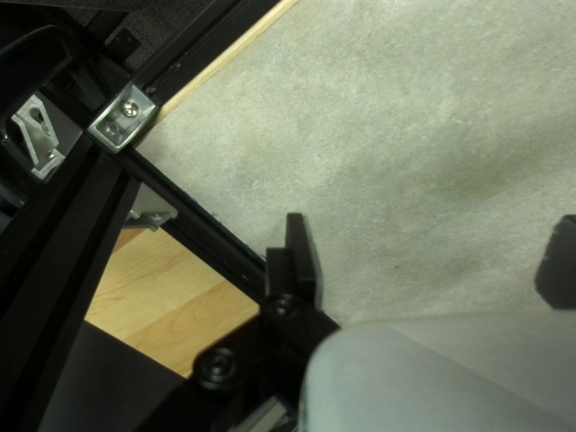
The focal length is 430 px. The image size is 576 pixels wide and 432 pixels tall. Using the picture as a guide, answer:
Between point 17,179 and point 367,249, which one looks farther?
point 367,249

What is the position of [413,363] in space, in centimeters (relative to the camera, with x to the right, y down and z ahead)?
(2.1, 2.5, 7.4)

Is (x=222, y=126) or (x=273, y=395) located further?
(x=222, y=126)

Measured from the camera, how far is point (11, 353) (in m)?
0.13

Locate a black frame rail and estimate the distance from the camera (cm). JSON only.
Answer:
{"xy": [210, 232], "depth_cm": 26.8}

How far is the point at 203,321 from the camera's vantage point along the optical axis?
0.35 meters

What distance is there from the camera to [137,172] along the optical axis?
0.23 m

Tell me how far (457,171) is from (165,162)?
17.5 cm

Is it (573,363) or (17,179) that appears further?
(17,179)

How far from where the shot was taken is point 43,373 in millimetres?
135

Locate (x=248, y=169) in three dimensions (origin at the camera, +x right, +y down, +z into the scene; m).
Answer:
(-0.024, -0.028, 0.257)

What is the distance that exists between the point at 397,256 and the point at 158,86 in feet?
0.64

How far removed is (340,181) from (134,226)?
125 mm

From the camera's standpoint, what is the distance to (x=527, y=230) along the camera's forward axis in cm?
30.2

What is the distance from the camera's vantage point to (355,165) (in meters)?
0.26

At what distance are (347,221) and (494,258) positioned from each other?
0.372ft

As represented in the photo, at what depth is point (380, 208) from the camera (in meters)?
0.28

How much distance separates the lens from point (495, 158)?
26.4 centimetres
